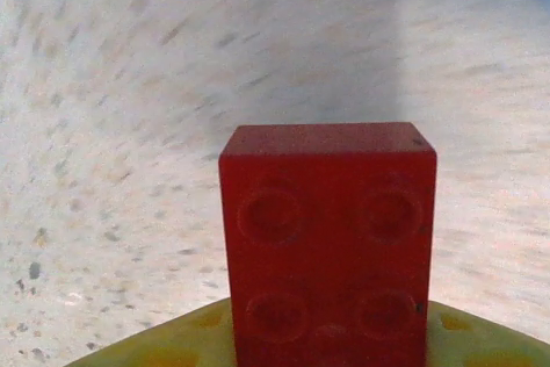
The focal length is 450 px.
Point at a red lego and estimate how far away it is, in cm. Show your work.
Location: (328, 202)
Endpoints: (230, 281), (428, 281)
Size in the image = 428 - 230 = 198 px
Real size ~ 3.1 cm
Distance = focal length * real size / size in the image = 450 * 3.1 / 198 = 7.0 cm
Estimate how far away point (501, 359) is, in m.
0.069
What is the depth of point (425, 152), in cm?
6.5
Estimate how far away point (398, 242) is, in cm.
6.7
